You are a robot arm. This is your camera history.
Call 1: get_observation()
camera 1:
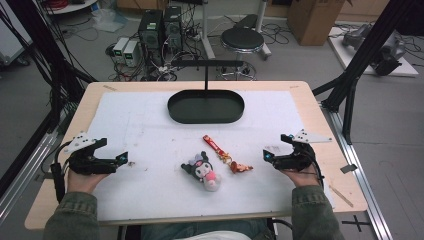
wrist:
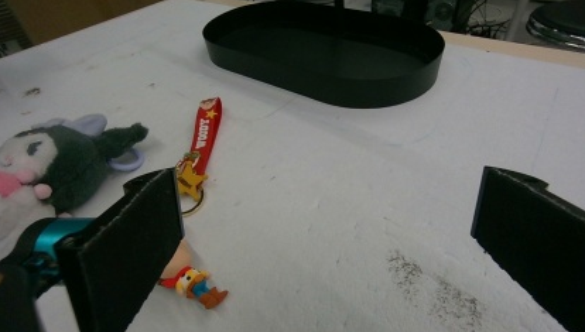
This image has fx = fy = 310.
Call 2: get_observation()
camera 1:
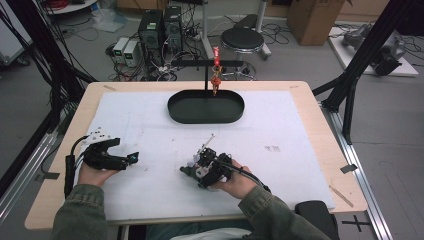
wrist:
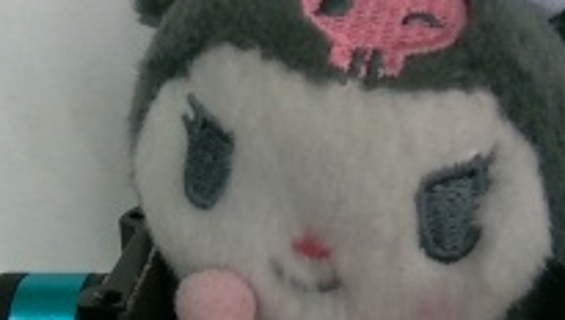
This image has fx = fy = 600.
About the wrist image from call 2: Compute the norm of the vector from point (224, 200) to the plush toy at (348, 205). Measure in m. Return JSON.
{"result_m": 0.013}

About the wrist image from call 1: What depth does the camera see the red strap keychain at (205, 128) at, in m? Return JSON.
{"result_m": 0.267}

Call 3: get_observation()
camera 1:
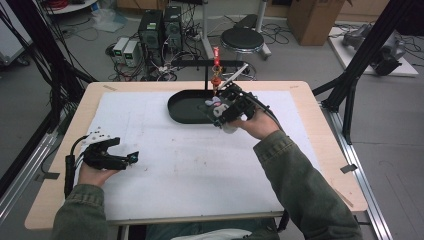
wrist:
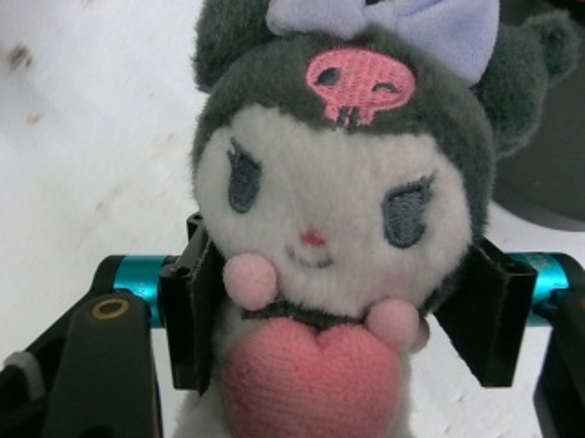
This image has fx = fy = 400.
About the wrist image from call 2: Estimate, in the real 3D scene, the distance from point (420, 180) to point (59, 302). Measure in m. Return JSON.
{"result_m": 0.049}

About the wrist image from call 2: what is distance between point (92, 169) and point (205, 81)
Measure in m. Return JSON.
{"result_m": 0.068}

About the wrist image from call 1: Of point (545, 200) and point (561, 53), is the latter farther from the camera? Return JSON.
{"result": true}

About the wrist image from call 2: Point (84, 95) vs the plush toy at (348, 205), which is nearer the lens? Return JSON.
{"result": "plush toy at (348, 205)"}

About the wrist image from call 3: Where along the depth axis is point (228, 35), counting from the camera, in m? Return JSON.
{"result_m": 0.074}

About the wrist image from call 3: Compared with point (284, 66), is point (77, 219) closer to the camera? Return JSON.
{"result": false}

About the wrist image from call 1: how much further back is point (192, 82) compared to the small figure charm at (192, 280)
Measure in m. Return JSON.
{"result_m": 0.181}

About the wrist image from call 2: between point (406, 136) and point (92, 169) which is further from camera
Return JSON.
{"result": "point (92, 169)"}

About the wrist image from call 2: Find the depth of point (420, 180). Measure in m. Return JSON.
{"result_m": 0.053}

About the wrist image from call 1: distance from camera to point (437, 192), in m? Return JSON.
{"result_m": 0.204}

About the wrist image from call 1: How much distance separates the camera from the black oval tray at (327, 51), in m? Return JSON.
{"result_m": 0.370}

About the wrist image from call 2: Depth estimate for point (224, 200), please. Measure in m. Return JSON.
{"result_m": 0.060}

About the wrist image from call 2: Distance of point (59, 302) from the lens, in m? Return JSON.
{"result_m": 0.074}

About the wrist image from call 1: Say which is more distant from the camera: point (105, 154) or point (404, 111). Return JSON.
{"result": "point (404, 111)"}

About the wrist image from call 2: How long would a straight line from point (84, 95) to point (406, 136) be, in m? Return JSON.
{"result_m": 0.088}

